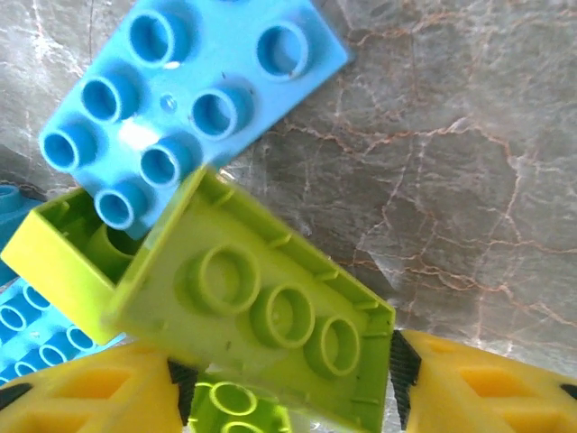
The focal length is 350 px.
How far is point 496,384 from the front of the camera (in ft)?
0.231

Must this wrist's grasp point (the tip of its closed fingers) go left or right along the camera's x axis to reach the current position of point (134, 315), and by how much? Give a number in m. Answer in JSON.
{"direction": "left", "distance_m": 0.025}

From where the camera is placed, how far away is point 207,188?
6.7cm

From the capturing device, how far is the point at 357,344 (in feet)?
0.273

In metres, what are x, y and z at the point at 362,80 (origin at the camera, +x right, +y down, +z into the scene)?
(0.015, -0.029, 0.077)

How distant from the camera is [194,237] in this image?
6.5 centimetres

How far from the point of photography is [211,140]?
0.225 feet

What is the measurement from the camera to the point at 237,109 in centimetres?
6.3

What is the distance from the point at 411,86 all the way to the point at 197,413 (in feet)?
0.344

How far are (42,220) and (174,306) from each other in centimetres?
3.7

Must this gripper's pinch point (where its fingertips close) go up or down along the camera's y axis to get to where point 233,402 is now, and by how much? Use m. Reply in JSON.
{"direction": "down", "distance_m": 0.018}

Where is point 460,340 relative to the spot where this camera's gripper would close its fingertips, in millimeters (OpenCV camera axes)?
(47, 0, 5)

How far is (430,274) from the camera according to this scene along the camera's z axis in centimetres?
9.2

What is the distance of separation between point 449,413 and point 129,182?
0.252 feet

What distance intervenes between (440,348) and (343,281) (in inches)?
1.02

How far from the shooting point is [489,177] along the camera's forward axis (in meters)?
0.079

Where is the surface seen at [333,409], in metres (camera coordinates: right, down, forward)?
(0.009, 0.044, 0.079)

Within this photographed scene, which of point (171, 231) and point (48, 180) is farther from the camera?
point (48, 180)

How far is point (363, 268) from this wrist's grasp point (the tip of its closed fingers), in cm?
2.8

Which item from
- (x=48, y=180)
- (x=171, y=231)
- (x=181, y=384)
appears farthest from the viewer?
(x=48, y=180)

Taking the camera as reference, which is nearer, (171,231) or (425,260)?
(171,231)

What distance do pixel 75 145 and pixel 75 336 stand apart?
6.1cm

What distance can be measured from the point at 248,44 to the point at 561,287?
9.1cm

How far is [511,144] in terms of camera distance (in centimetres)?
7.5

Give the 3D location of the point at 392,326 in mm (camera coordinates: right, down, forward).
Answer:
(26, 29, 90)

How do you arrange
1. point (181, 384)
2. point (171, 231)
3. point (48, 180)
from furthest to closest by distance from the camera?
point (48, 180) → point (181, 384) → point (171, 231)
